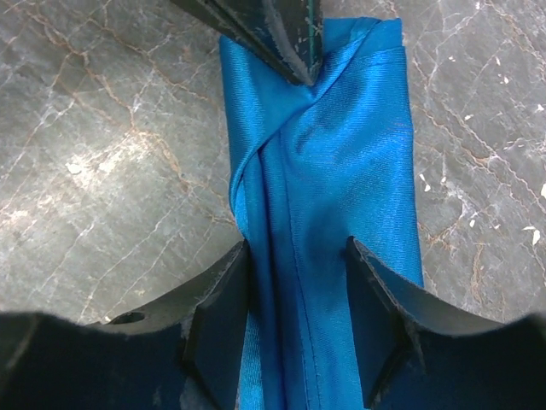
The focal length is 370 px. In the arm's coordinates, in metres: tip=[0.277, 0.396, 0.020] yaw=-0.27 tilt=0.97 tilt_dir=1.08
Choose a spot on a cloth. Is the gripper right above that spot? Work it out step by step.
Cloth: pixel (321, 137)
Going straight down, the gripper lands at: (296, 247)
Error right in the image ≈ 0.009 m
Error up in the image ≈ 0.046 m
Image right, in the arm's axes = (cos(yaw), sin(yaw)) = (cos(-0.27), sin(-0.27)) = (0.964, -0.267)
Image up, in the arm's axes = (-sin(yaw), cos(yaw)) = (0.267, 0.964)
Move = error right × image right + error up × image up = 0.009 × (0.964, -0.267) + 0.046 × (0.267, 0.964) = (0.021, 0.042) m
Target = tip + move = (0.277, 0.396) + (0.021, 0.042) = (0.298, 0.438) m
Distance to move = √(0.021² + 0.042²) = 0.047 m
Lined up (within 0.02 m)? 0.047 ≥ 0.02, so no
